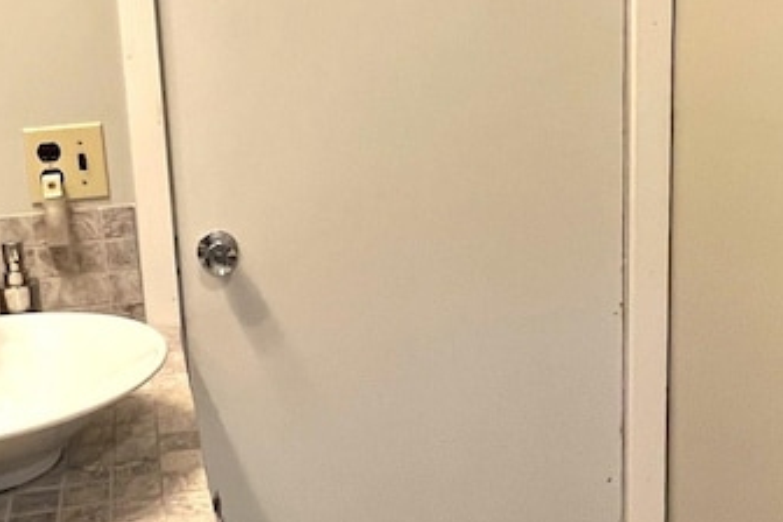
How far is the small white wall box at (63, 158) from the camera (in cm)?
155.0
